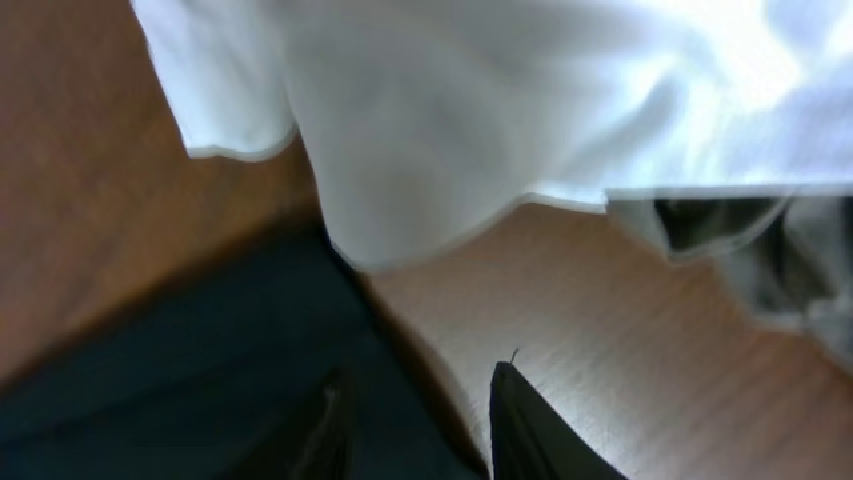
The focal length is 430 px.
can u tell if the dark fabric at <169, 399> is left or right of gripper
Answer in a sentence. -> With the gripper as reference, the dark fabric at <169, 399> sits to the left.
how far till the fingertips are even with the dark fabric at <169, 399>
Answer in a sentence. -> The dark fabric at <169, 399> lies ahead of the gripper tips, along the gripper axis, by 1.9 in.
